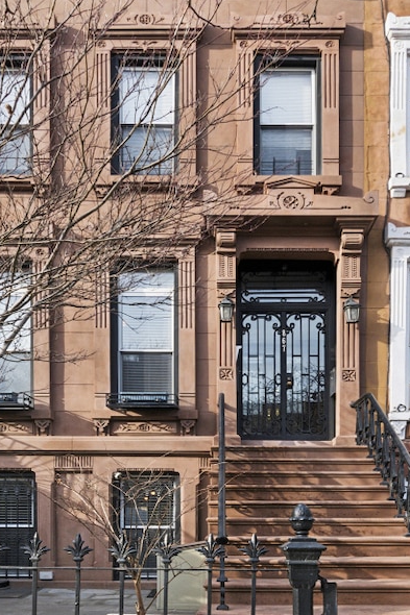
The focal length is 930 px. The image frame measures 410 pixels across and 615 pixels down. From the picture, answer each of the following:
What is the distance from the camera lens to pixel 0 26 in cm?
1211

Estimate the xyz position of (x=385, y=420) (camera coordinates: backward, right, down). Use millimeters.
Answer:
(-11614, 2208, 1382)

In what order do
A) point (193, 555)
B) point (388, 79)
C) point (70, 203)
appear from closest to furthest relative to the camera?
point (70, 203) < point (193, 555) < point (388, 79)

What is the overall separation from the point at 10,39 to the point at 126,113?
18.1ft

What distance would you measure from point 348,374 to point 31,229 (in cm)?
475

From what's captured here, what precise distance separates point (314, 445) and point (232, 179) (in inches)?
148

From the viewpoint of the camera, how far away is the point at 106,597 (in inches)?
459

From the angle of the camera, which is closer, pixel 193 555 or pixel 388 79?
pixel 193 555

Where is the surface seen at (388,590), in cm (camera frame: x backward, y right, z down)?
(-999, 192, 296)

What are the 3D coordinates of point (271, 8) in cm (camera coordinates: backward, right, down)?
(-1318, 95, -426)

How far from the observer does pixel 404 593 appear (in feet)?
32.8

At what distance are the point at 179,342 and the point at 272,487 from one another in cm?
251

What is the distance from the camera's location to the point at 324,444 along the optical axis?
12.7 m

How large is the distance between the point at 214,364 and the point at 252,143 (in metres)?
3.16

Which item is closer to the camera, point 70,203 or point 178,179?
point 70,203

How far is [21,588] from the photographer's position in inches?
492

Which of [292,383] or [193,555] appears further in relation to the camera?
[292,383]

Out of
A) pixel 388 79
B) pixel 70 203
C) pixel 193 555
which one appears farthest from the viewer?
pixel 388 79

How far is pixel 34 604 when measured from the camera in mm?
6193

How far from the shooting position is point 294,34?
13.0 meters

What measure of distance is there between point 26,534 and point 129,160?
5379mm

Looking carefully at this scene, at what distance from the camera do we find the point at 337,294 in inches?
519

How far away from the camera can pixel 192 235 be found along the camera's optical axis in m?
12.8
